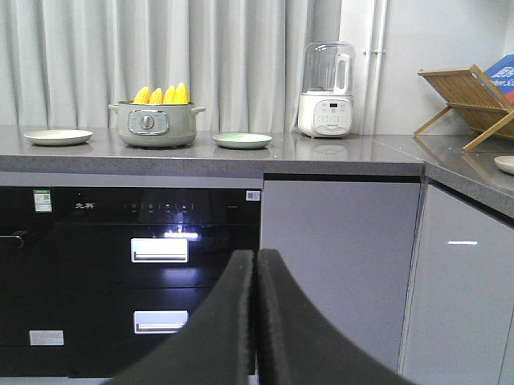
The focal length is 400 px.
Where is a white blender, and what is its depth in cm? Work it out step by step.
Position in the image: (326, 89)
Edge pixels: (324, 137), (325, 43)
Size in pixels = sqrt((325 - 324)^2 + (137 - 43)^2) = 94 px
Real size ≈ 36.9 cm
Depth = focal length * real size / size in pixels = 400 * 36.9 / 94 = 157.0 cm
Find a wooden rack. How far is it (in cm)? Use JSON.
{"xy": [469, 100], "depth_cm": 148.1}
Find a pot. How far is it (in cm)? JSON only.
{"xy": [154, 122], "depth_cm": 118.3}
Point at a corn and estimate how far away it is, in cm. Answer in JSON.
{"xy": [158, 95], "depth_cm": 136.3}
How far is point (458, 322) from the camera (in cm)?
98.1
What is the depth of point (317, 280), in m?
1.231
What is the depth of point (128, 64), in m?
1.664
